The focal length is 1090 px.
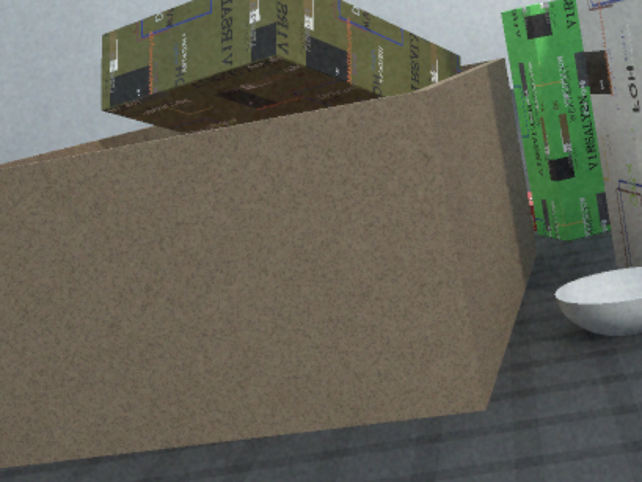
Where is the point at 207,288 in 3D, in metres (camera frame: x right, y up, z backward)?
(-0.061, -0.026, -0.597)

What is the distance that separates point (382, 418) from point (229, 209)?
0.138 m

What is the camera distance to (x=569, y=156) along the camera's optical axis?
955 millimetres

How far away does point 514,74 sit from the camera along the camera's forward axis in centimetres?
99.6

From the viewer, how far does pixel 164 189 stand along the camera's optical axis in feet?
1.940

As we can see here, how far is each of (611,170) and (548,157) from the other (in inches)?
6.65

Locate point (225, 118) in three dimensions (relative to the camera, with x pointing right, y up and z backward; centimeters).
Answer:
(-7.0, 9.0, -81.9)

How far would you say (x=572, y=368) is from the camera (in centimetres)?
60.9

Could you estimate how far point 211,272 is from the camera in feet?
1.950

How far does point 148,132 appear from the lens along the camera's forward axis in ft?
3.026

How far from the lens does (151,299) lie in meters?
0.607

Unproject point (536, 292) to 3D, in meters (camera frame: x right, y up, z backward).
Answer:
(0.160, -0.038, -0.802)

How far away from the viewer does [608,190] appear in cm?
81.3

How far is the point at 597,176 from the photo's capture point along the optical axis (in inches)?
37.94
